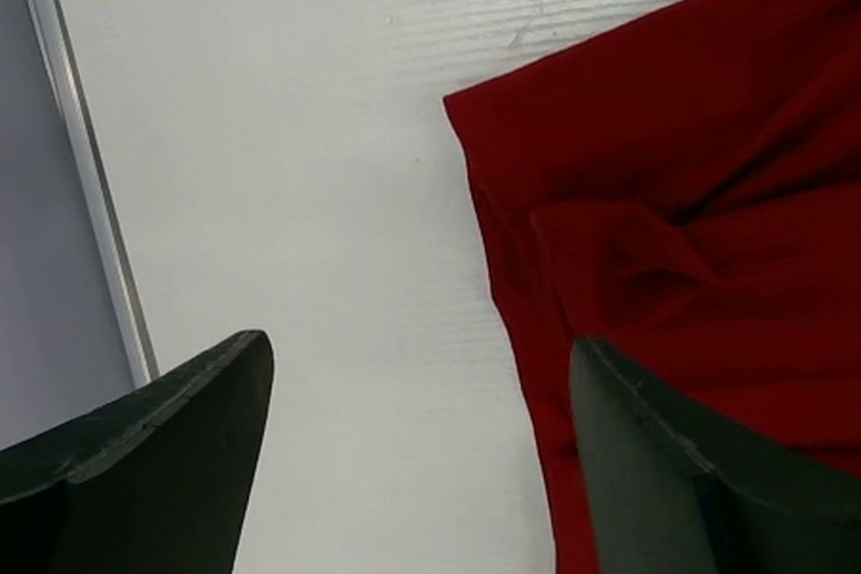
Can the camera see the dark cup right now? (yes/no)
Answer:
no
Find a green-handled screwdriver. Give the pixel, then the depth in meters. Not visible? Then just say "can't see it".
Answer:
can't see it
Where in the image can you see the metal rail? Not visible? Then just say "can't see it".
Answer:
x=56, y=82
